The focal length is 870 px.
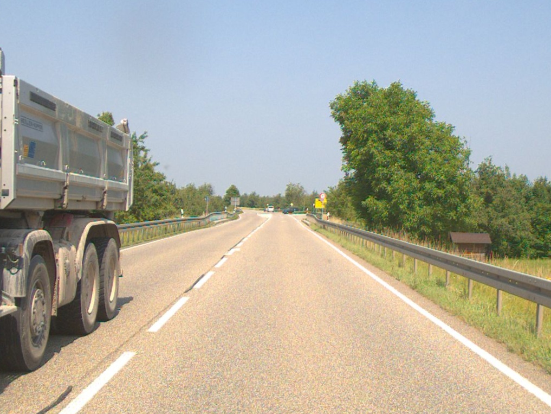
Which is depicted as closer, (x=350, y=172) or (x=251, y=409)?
(x=251, y=409)

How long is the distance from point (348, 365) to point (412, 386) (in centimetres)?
114

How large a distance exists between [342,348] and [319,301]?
473cm

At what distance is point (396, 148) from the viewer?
54.6 m

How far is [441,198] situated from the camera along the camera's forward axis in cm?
5445

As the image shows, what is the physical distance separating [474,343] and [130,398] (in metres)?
4.65

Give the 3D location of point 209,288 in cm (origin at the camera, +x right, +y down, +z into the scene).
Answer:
(-124, 145, 1636)

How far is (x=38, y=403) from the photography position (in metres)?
6.75

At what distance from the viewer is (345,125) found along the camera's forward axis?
178ft

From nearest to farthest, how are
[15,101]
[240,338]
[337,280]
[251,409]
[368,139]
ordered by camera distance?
[251,409] < [15,101] < [240,338] < [337,280] < [368,139]

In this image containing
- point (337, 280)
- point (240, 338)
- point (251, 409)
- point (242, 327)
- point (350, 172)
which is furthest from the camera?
point (350, 172)

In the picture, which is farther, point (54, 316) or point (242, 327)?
point (242, 327)

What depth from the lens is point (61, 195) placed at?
30.3 feet

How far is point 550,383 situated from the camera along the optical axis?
7822mm

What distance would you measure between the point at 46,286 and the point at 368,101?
157 feet

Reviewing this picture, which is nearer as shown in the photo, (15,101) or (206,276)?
(15,101)

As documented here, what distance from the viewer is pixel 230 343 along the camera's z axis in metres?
9.98

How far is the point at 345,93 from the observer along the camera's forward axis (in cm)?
5611

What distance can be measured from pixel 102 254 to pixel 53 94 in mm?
3148

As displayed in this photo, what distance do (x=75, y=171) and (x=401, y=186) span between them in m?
43.6

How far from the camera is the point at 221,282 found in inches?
697

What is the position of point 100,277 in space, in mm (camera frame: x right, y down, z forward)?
(-2215, 849, 11135)

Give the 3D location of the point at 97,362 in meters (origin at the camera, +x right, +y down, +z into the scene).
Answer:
(-1.73, 1.44, 8.57)
